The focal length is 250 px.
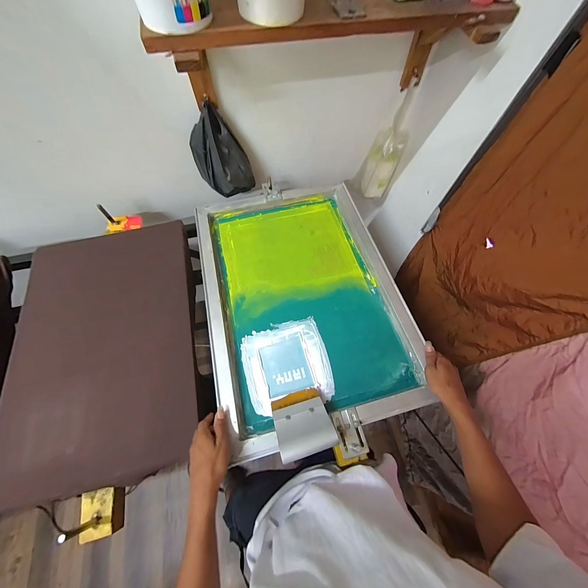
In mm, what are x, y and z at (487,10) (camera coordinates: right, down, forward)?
(351, -513, 458)

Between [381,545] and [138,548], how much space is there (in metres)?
1.354

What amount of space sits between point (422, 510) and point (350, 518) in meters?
1.196

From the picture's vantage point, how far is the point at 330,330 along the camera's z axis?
0.605 m

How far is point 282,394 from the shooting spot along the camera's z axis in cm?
53.8

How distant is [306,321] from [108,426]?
46.3cm

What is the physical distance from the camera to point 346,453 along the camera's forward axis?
46.9cm

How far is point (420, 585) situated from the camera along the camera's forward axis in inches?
8.14

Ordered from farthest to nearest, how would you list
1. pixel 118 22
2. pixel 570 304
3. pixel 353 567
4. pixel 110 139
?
pixel 110 139, pixel 118 22, pixel 570 304, pixel 353 567

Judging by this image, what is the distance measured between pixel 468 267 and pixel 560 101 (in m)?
0.354

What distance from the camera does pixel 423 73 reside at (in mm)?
694

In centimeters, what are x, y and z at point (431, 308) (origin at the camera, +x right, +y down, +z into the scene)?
(47.0, 4.9, 86.3)

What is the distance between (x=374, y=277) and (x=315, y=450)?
43.0 centimetres

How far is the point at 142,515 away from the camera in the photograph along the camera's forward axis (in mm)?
1077

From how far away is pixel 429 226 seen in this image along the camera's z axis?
0.815 metres

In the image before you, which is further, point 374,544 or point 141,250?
point 141,250

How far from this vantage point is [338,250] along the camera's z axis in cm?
71.8

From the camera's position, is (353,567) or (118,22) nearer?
(353,567)

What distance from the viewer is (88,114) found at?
0.736 metres

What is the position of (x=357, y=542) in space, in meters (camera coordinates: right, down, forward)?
(0.068, 0.263, 0.267)

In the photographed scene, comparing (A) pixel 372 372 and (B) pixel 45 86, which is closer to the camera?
(A) pixel 372 372

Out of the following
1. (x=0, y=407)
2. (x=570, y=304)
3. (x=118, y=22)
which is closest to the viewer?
(x=570, y=304)

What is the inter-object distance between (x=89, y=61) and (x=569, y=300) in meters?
1.223
